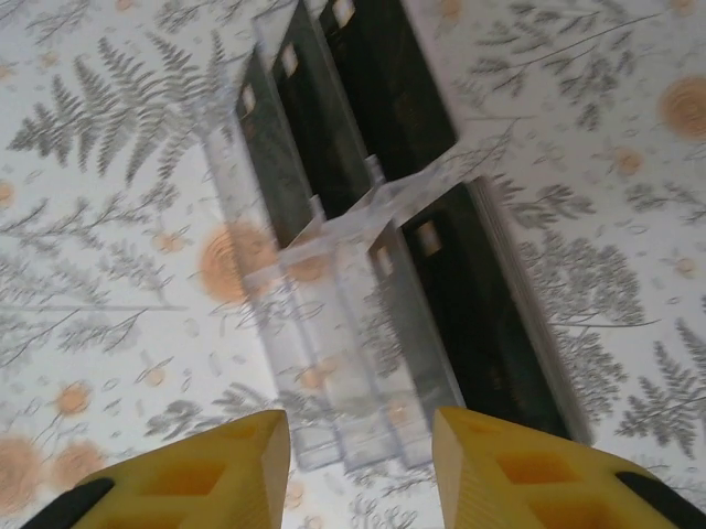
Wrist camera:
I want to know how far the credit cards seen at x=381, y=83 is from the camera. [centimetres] about 16 centimetres
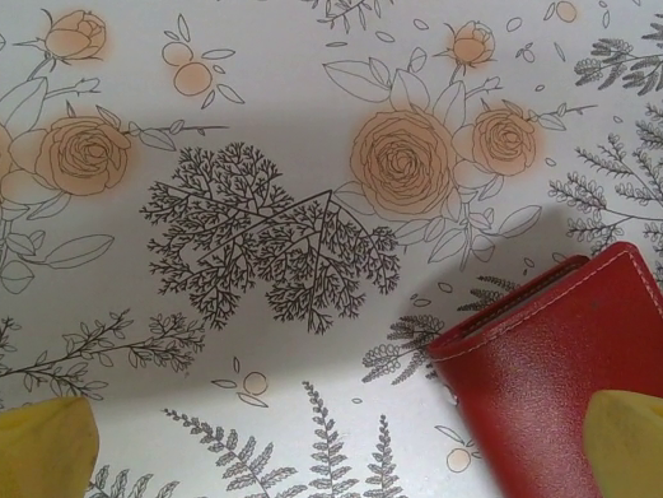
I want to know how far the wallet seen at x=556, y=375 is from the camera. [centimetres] about 15 centimetres
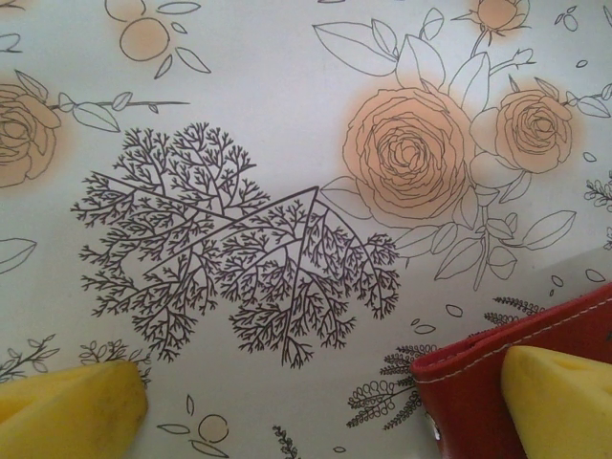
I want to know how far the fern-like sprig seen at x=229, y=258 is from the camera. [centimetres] about 10 centimetres
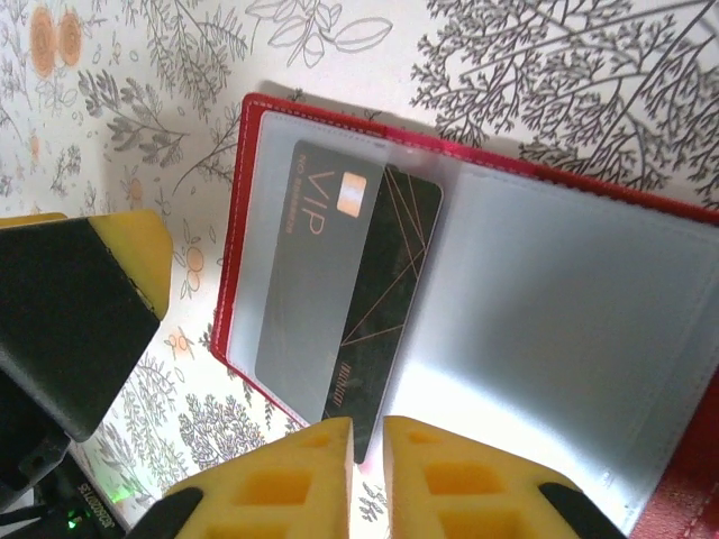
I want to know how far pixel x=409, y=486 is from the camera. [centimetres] about 6 centimetres
